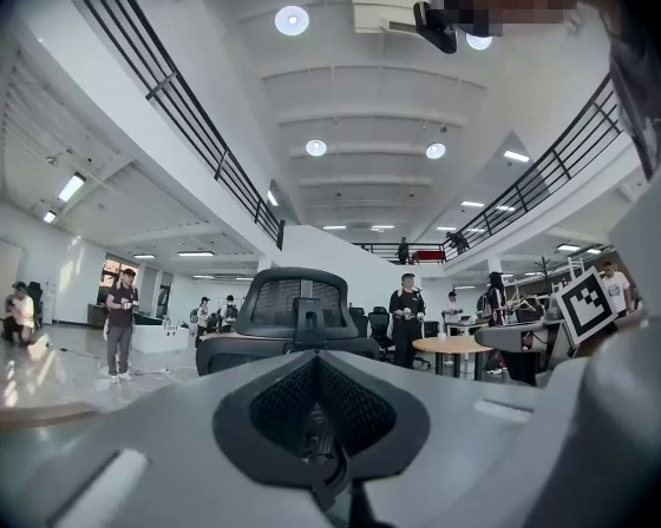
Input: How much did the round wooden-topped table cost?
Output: The photo can't tell me what the table cost.
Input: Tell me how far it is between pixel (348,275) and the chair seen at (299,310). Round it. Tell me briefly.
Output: Roughly 14 ft in a straight line.
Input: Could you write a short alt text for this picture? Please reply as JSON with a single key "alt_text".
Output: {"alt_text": "Wide fisheye view of a bright two-level indoor space with people standing around, office chairs and railed balconies above."}
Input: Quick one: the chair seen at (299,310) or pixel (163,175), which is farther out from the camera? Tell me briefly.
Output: My answer is pixel (163,175).
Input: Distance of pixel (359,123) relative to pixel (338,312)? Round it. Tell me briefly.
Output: I'd say 18 ft.
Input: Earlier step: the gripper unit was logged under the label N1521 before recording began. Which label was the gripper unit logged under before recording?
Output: It was logged under the label N1521.
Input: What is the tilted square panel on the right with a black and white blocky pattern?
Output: It looks like a printed fiducial marker, the kind cameras use for tracking.
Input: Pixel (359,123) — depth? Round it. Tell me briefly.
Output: Pixel (359,123) sits about 14 ft away.
